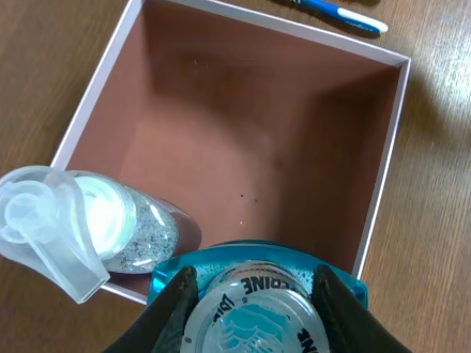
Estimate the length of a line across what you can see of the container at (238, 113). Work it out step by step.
Actual size ≈ 17.6 cm
Opposite edges: (202, 234), (263, 14)
Size in the image = √((263 - 202)² + (234 - 14)²) = 228 px
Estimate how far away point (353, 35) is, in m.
0.33
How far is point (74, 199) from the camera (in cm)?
13.1
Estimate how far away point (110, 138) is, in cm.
25.8
